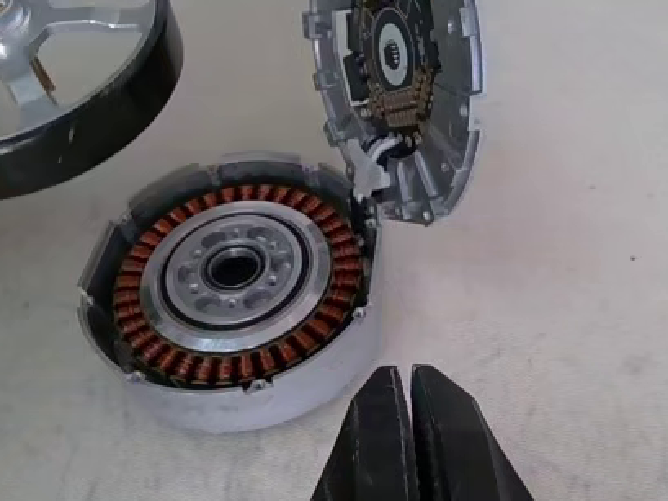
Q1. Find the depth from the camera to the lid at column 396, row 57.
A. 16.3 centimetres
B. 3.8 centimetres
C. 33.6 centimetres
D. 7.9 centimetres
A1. A. 16.3 centimetres

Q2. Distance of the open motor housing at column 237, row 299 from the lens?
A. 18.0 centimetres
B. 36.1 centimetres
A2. A. 18.0 centimetres

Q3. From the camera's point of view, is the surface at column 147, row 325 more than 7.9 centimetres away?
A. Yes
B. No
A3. A. Yes

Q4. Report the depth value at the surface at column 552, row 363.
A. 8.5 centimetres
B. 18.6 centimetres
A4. B. 18.6 centimetres

